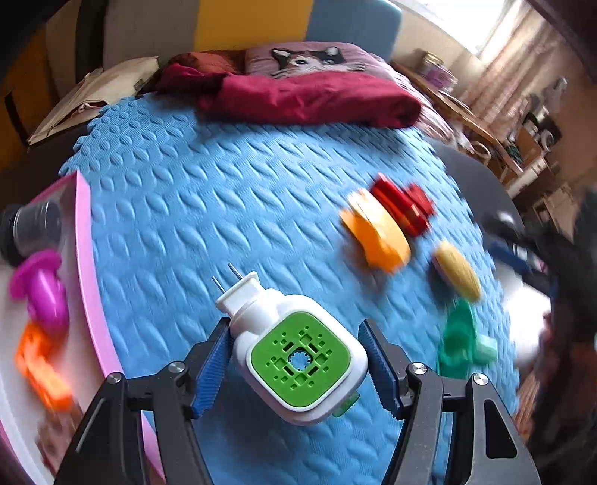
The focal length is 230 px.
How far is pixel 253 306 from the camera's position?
0.336 feet

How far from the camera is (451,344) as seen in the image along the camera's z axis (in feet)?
0.51

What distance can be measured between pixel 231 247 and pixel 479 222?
1.204 feet

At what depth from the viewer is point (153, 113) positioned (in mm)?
212

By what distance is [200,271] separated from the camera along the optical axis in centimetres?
15.0

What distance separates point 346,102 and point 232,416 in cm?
34.5

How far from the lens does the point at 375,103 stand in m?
0.25

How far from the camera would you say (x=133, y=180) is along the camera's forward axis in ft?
0.55

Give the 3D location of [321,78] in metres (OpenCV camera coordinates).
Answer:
(0.039, -0.288, 0.276)

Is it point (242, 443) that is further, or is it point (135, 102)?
point (135, 102)

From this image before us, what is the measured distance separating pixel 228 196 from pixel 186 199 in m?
0.04

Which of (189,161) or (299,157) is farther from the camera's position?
(299,157)

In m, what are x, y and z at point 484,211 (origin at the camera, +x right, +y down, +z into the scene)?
(0.342, -0.089, 0.308)

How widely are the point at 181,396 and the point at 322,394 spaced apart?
0.05 m

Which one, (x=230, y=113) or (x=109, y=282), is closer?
(x=109, y=282)

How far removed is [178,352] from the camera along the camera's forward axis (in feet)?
0.40

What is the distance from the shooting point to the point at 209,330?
0.14m
